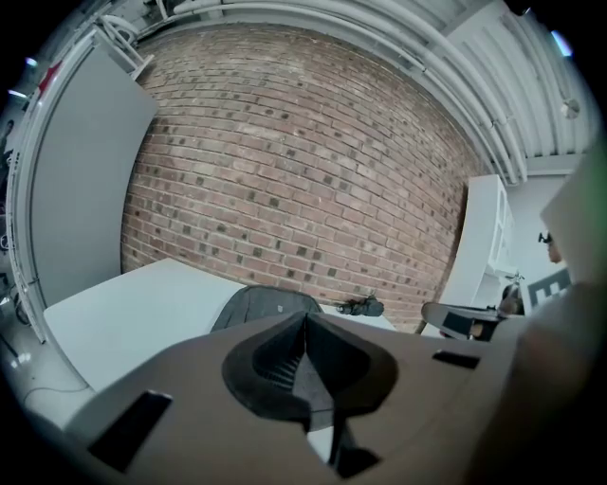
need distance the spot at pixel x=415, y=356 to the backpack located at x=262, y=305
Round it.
approx. 46 centimetres
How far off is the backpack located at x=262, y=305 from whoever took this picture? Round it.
approx. 44 centimetres
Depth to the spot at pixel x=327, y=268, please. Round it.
approx. 69 centimetres
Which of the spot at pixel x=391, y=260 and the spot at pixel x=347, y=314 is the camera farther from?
the spot at pixel x=391, y=260
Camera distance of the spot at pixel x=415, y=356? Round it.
approx. 4 centimetres
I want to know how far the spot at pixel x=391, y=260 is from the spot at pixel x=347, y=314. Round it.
approx. 39 centimetres
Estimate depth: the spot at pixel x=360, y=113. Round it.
approx. 59 centimetres
